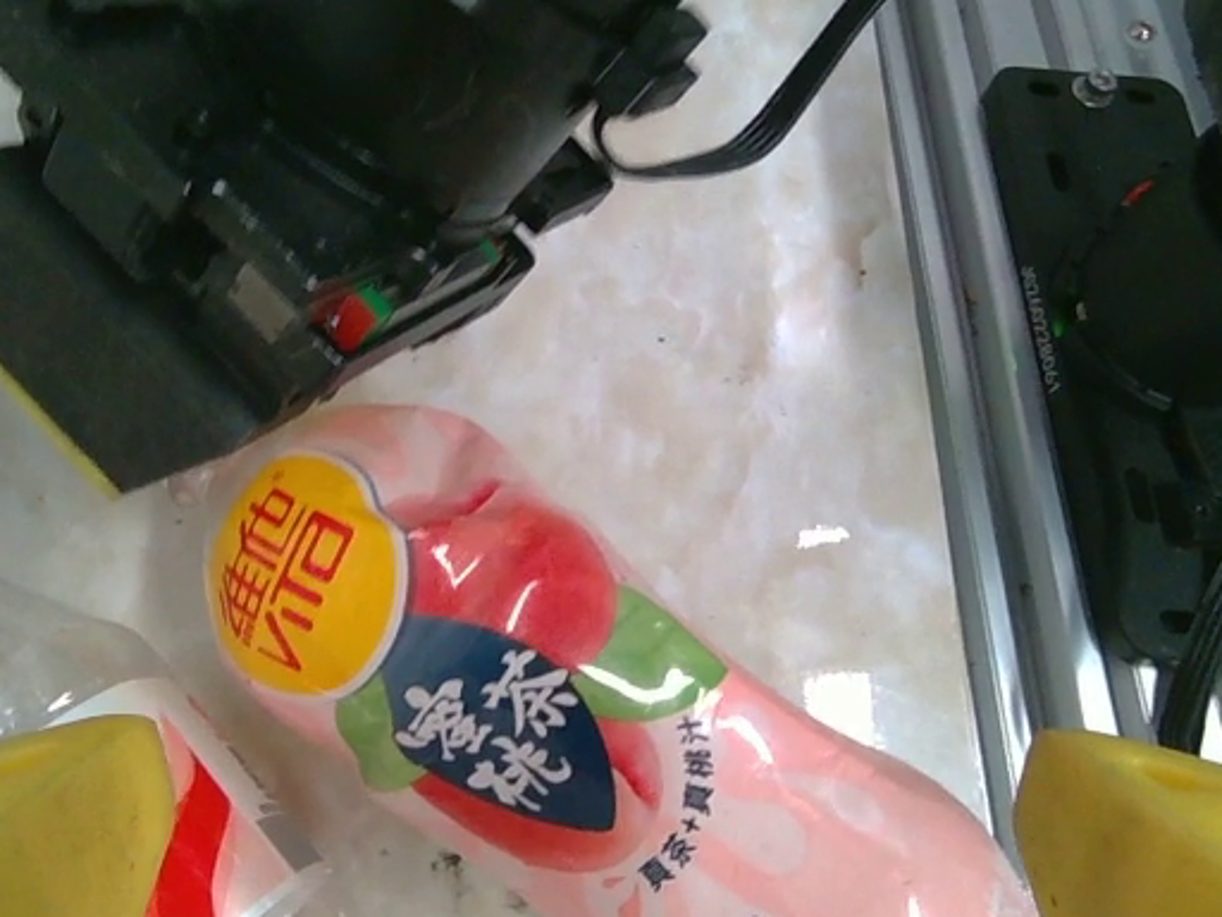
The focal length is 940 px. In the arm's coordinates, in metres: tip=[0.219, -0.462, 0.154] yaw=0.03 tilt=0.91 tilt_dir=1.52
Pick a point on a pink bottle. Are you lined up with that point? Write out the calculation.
Pink bottle: pixel (554, 731)
Spot straight below the gripper: (548, 816)
Gap right in the picture ≈ 0.000 m
Gap up in the picture ≈ 0.013 m
Picture right, in the arm's axes = (cos(yaw), sin(yaw)) = (cos(0.03), sin(0.03)) = (1.000, 0.030)
Picture up, in the arm's axes = (-sin(yaw), cos(yaw)) = (-0.030, 1.000)
Move = gap right · picture right + gap up · picture up = 0.000 · (1.000, 0.030) + 0.013 · (-0.030, 1.000) = (0.000, 0.013) m
Target = tip + move = (0.219, -0.462) + (0.000, 0.013) = (0.219, -0.449) m
Distance to move = √(0.000² + 0.013²) = 0.013 m
Lined up (within 0.02 m)? 0.013 < 0.02, so yes
